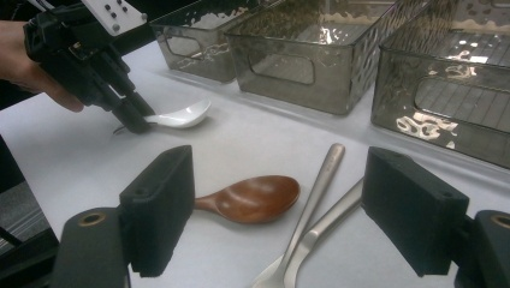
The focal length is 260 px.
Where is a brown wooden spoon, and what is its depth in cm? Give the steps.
Position in the image: (254, 201)
Endpoints: (244, 180), (250, 223)
Apparent span = √((250 − 244)² + (223 − 180)²) = 43 px
Actual span ≈ 3.3 cm
Depth = focal length × actual span ÷ apparent span = 260 × 3.3 ÷ 43 = 20.0 cm
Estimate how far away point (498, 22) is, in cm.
33.7
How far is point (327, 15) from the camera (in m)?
0.47
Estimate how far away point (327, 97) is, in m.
0.27
